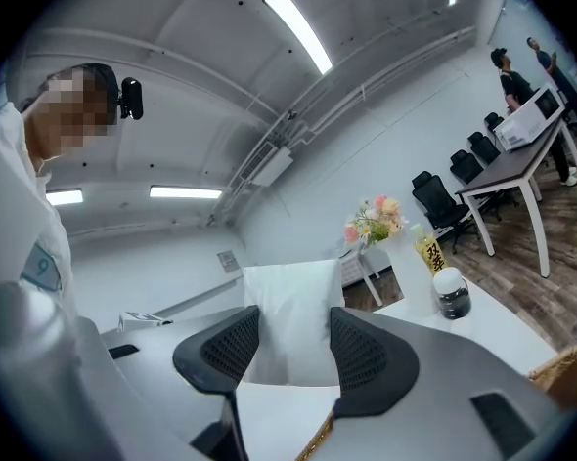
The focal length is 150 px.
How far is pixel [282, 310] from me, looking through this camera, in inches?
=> Its depth is about 4.2 in.
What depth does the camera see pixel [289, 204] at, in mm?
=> Roughly 3228 mm from the viewpoint.
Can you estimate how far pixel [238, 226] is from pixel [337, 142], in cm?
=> Looks like 333.8 cm.
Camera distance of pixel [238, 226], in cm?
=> Its depth is about 420.1 cm.
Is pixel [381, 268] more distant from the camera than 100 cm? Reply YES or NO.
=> YES
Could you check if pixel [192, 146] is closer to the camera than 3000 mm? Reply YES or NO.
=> YES
